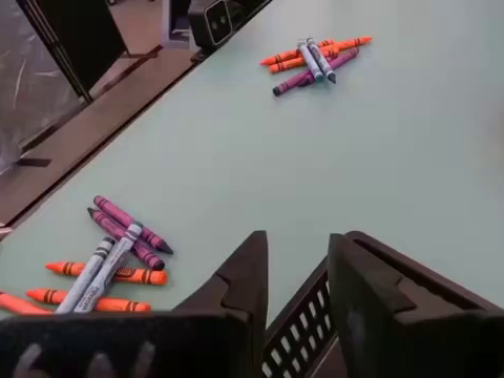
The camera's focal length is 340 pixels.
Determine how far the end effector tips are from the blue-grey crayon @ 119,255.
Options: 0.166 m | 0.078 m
0.166 m

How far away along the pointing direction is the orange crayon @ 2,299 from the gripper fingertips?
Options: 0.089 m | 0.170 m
0.089 m

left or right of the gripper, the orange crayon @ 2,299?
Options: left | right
left

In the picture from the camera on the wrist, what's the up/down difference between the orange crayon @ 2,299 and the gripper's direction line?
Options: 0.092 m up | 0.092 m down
0.092 m down

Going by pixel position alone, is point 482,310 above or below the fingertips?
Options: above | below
below

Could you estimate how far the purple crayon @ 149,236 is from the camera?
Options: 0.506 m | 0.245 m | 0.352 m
0.245 m

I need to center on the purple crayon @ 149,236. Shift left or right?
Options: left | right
left

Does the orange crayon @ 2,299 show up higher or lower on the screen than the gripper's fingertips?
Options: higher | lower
lower

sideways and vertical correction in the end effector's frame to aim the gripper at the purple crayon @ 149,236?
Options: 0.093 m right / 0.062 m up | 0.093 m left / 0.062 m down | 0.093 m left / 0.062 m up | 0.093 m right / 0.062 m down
0.093 m left / 0.062 m down

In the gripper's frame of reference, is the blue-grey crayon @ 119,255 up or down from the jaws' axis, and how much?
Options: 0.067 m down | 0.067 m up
0.067 m down

